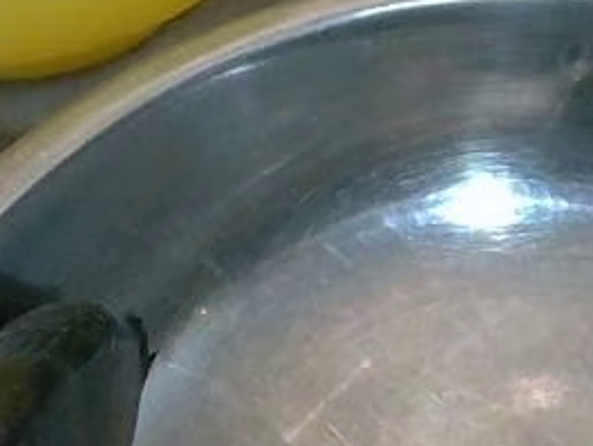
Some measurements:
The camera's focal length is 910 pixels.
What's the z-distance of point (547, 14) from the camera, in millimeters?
The depth is 117 mm.
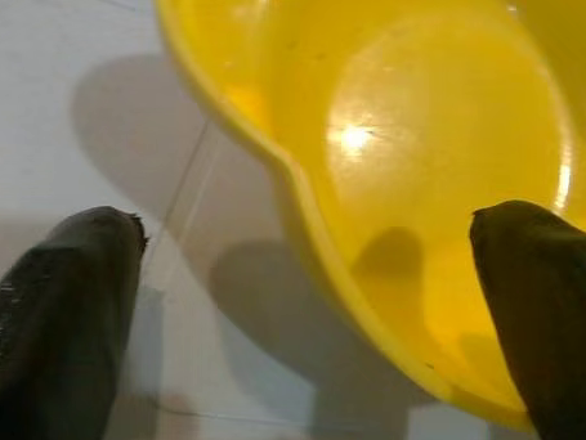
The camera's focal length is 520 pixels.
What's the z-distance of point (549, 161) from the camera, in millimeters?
The depth is 146 mm.
